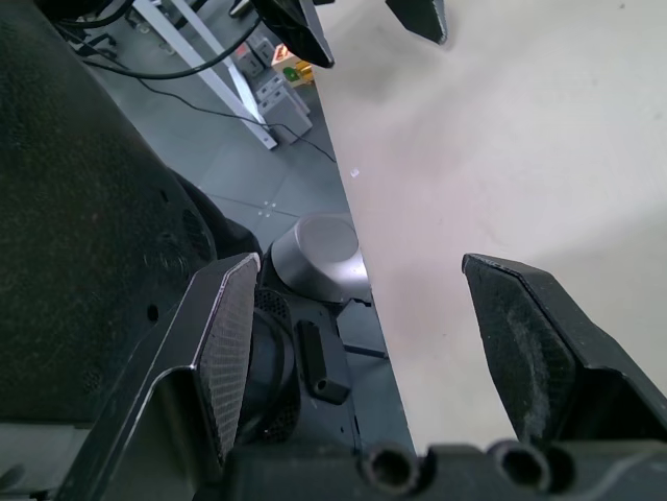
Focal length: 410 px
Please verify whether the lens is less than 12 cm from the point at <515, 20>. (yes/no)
No
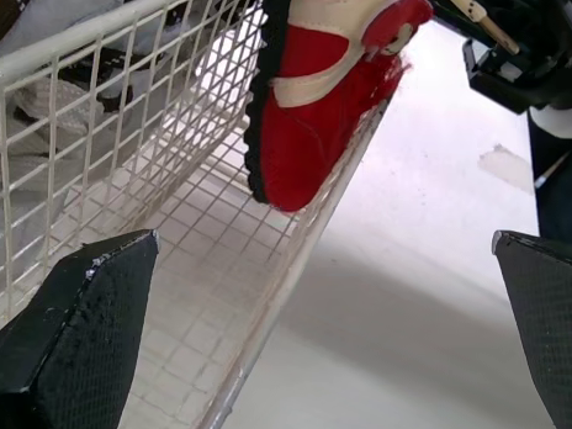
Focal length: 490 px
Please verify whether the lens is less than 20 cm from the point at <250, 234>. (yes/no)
No
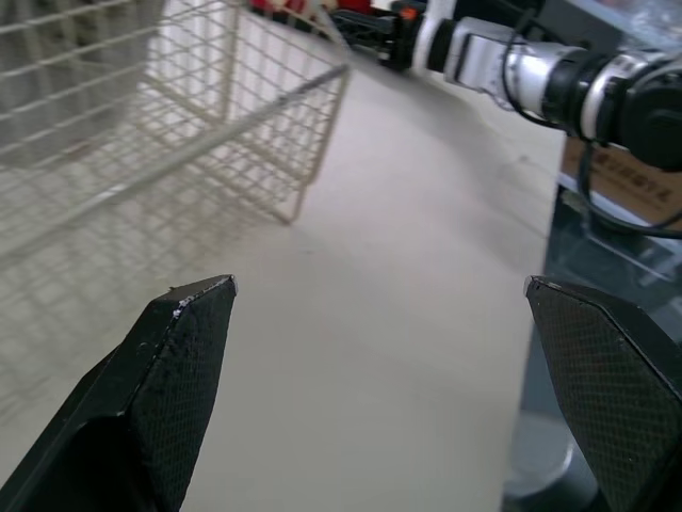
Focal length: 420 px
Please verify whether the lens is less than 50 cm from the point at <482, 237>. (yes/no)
Yes
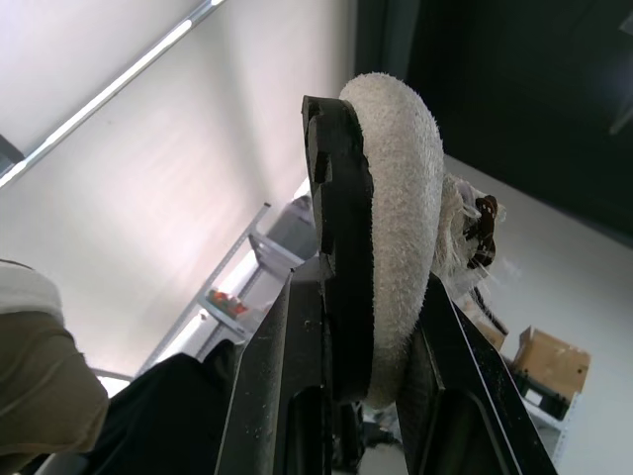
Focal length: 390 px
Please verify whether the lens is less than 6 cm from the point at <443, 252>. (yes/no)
No
